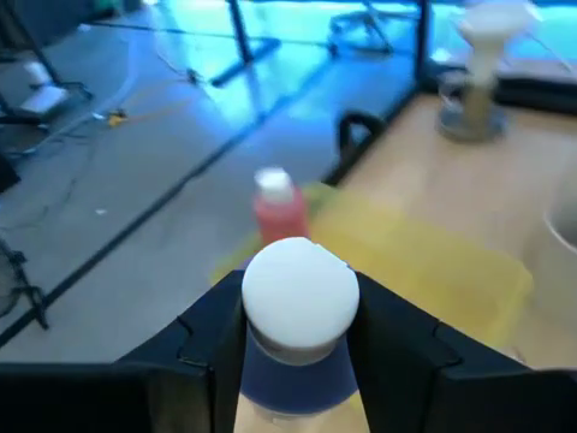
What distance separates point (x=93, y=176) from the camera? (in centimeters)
222.6 cm.
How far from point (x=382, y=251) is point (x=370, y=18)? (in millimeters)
2872 mm
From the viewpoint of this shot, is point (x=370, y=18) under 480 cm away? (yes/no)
yes
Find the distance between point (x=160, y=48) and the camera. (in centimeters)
That's 354.7 cm.
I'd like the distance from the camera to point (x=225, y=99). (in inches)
104.6 in or so.
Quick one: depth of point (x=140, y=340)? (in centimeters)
Roughly 140.3 cm.
